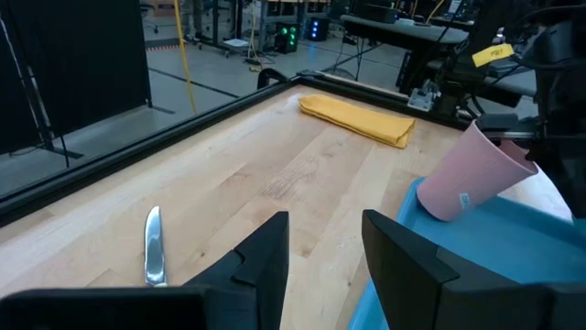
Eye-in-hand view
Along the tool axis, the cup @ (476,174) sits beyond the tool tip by 20cm.
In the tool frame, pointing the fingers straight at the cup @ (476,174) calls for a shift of 18cm to the right and 6cm down.
